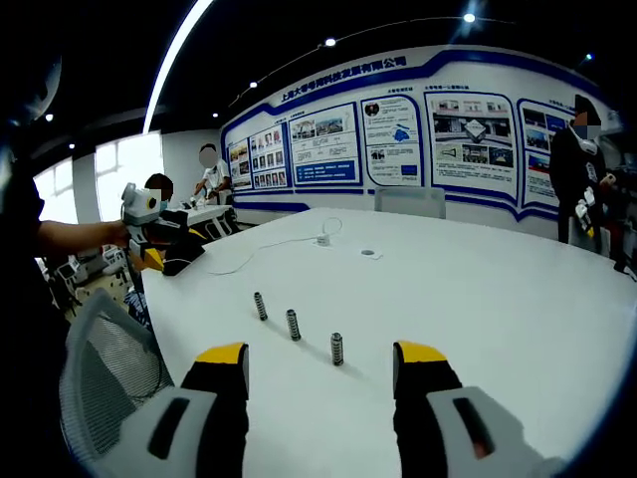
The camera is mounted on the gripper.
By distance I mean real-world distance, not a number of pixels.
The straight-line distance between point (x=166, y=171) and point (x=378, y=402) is 506.1 centimeters.
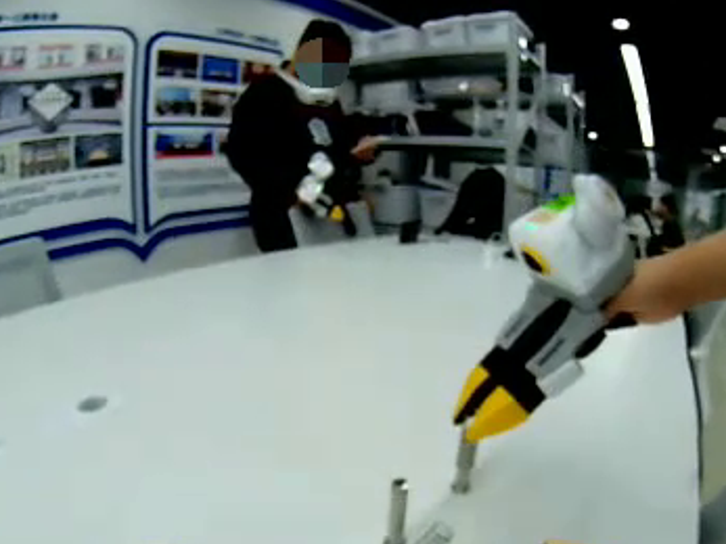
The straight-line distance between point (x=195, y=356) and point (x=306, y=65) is 138.4 centimeters.
